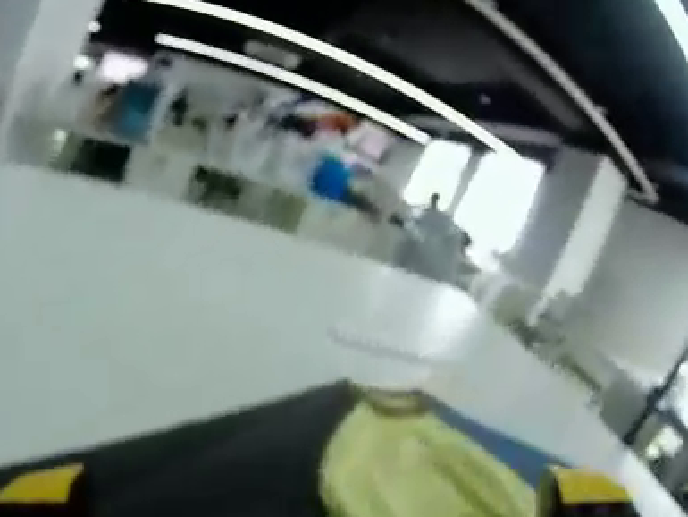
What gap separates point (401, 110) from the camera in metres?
5.93

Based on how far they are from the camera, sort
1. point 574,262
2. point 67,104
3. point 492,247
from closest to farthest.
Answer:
point 67,104 < point 574,262 < point 492,247

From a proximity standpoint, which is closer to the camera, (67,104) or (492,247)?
(67,104)

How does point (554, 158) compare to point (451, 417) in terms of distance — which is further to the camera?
point (554, 158)

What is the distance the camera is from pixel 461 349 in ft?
2.69

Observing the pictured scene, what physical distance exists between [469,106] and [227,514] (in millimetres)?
5404

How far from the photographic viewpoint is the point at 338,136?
19.823 ft

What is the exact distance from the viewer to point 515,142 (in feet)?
16.80

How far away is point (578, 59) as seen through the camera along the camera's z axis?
2521 mm

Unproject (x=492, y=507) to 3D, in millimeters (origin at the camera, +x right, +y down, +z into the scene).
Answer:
(169, 259, 325)

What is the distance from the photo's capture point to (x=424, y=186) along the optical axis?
6.17m

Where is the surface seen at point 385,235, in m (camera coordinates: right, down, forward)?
(0.292, -0.168, 2.703)

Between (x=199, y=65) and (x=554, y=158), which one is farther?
(x=199, y=65)

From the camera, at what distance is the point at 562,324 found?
11.684 ft

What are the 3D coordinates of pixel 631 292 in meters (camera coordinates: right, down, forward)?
(3.548, 0.249, 3.687)

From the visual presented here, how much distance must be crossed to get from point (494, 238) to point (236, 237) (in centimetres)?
475.9

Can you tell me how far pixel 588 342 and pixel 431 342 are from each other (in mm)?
4366

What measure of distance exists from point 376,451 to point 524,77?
12.998ft

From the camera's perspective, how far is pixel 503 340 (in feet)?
3.45

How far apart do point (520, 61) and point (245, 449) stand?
3838 millimetres

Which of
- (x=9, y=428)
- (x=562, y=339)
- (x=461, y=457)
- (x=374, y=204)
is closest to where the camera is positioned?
(x=9, y=428)

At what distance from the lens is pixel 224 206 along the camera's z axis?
441.1 cm

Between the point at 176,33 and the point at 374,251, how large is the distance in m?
4.94
